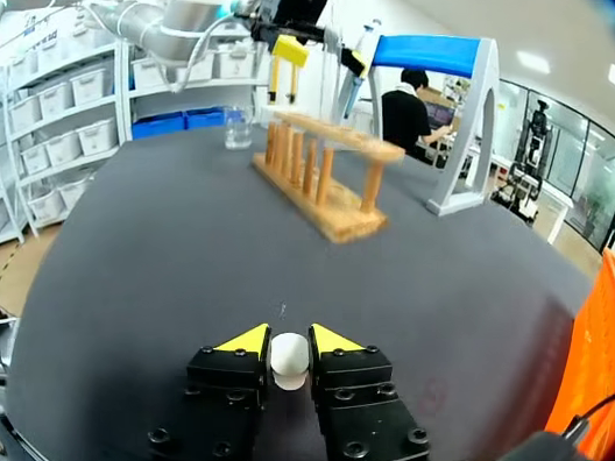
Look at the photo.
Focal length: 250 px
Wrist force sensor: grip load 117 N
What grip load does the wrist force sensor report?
117 N
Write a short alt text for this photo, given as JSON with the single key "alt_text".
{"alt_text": "A gripper with yellow-tipped jaws holds a small white object over a dark table with a rack, in a lab-like room with shelves of bins."}
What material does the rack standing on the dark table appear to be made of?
Light-coloured wood
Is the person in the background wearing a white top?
No, the person's top is black.
Is pixel <411, 368> located more distant from the camera compared to the point near <289, 361>?
Yes
